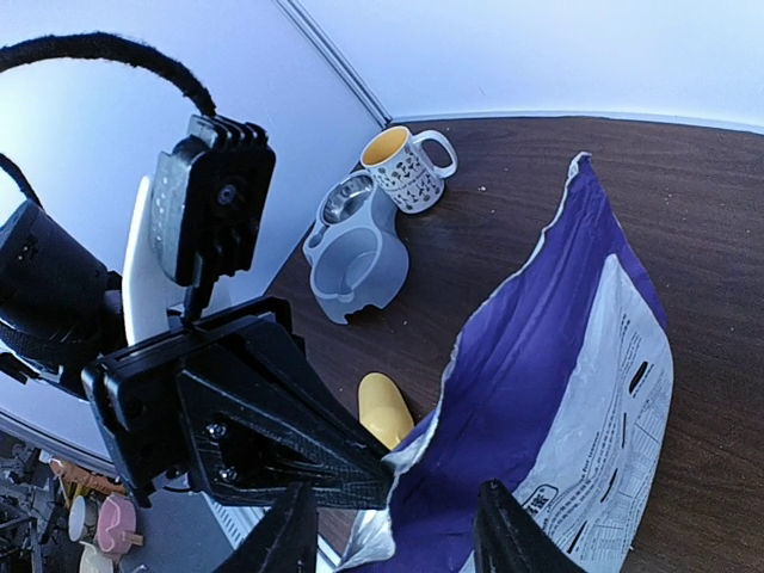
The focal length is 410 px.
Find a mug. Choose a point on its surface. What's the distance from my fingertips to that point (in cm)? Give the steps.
Where the fingertips would meet: at (394, 500), depth ≈ 9.2 cm
Mug: at (396, 160), depth ≈ 56.3 cm
Forward = object depth - fingertip depth = 56.3 - 9.2 = 47.1 cm
Right of the fingertips ≈ 1.1 cm
Down from the fingertips ≈ -23.1 cm
Straight-line distance = √(forward² + right² + down²) = √(47.1² + 1.1² + (-23.1)²) = 52.5 cm
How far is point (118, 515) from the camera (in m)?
0.579
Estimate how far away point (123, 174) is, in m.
0.600
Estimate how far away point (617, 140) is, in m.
0.492
